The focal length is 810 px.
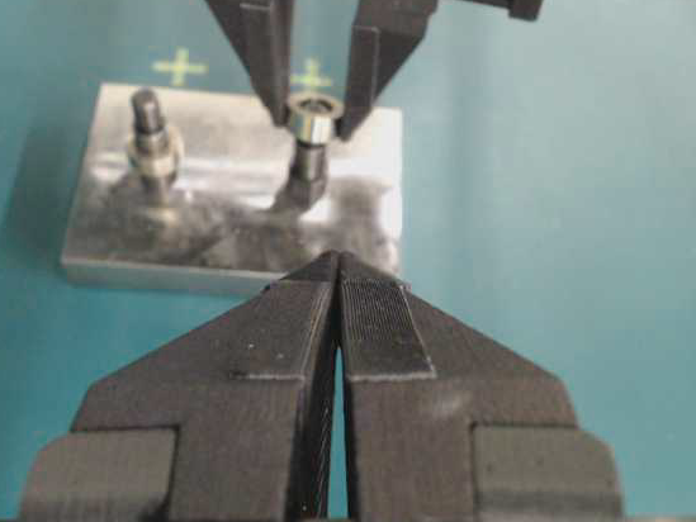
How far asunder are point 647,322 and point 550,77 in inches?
5.61

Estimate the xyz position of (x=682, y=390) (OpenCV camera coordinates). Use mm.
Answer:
(141, 55, 339)

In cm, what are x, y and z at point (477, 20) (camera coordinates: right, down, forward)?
(7.0, -13.1, 43.6)

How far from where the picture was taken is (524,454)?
0.076 m

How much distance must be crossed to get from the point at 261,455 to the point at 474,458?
0.066 ft

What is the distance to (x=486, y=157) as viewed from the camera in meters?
0.390

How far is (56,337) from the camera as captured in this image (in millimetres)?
322

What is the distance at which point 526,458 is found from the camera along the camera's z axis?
0.075 m

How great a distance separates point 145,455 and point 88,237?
25.9cm

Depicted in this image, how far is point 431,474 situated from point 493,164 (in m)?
0.327

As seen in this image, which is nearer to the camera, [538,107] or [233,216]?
[233,216]

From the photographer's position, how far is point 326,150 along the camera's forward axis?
0.328 meters

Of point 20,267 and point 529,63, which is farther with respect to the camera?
point 529,63

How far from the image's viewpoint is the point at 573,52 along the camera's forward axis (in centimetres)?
43.1

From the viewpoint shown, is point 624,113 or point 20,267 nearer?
point 20,267

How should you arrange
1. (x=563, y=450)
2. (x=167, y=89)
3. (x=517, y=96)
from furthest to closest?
1. (x=517, y=96)
2. (x=167, y=89)
3. (x=563, y=450)

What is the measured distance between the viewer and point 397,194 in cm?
34.7

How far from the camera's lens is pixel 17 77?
38.4cm

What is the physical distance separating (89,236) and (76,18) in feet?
0.479

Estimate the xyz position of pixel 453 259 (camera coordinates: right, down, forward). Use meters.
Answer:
(0.047, -0.001, 0.359)

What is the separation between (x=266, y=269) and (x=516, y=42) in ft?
0.671

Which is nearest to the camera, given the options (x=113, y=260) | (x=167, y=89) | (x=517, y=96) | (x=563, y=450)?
(x=563, y=450)

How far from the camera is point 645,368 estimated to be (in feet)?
1.124
